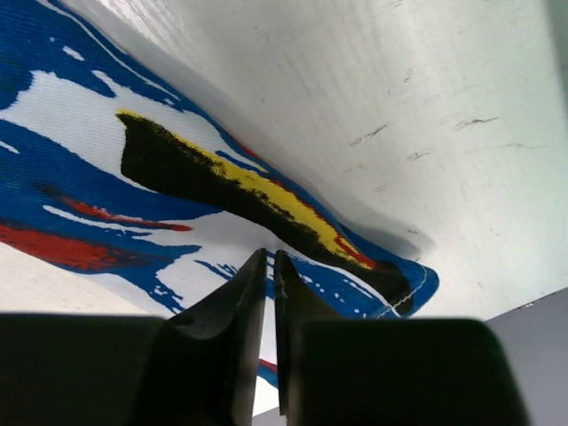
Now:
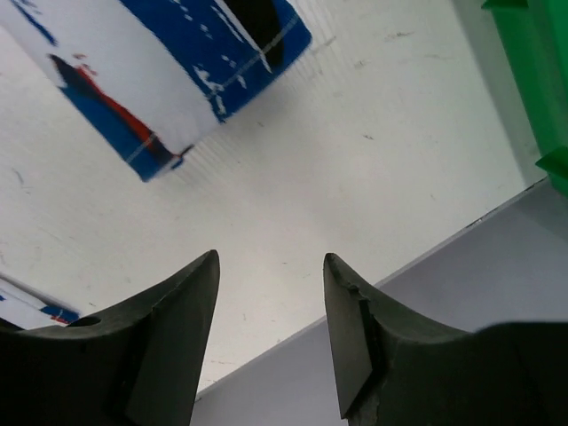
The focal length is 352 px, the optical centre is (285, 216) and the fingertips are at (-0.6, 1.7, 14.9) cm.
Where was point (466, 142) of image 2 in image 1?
[536, 234]
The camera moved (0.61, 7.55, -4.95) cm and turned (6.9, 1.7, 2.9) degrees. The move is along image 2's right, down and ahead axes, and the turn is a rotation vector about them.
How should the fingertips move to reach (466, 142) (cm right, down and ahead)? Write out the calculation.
Match in image 1: (536, 234)
Lens distortion: small
Corrected for the turn = (536, 234) rotated by (-6.9, -1.7, -2.9) degrees = (525, 264)
Disparity in y = 264 − 142 = 122 px
Pixels from centre = 264 − 216 = 48 px
Depth = (focal length × move down − pixels from centre × move ahead) ÷ disparity = (352 × 7.55 − 48 × (-4.95)) ÷ 122 = (2657.6 − (-237.6)) ÷ 122 = 2895.2 ÷ 122 = 23.7 cm
Right of the camera = (x − centre x) × depth ÷ focal length = (466 − 285) × 23.7 ÷ 352 = 12.2 cm
Down from the camera = (y − centre y) × depth ÷ focal length = (142 − 216) × 23.7 ÷ 352 = -5.0 cm
From the fingertips = (right, down, depth) − fingertips = (12.2, -5.0, 23.7) − (-0.6, 1.7, 14.9) = (12.8, -6.7, 8.8) cm
Is that point where the fingertips would close? no
